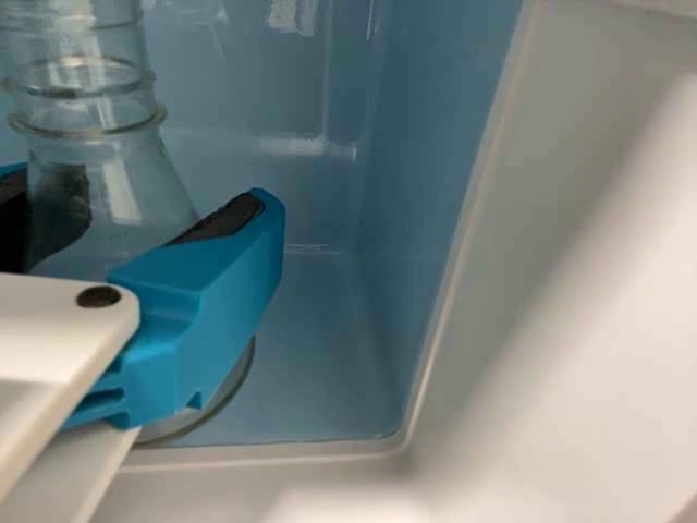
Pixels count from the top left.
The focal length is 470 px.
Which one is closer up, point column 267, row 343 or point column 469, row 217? point column 469, row 217
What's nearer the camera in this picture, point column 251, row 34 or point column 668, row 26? point column 668, row 26
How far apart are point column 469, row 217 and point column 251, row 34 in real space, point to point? about 131 mm
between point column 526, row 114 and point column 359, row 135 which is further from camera point column 359, row 135
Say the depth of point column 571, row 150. about 87 mm
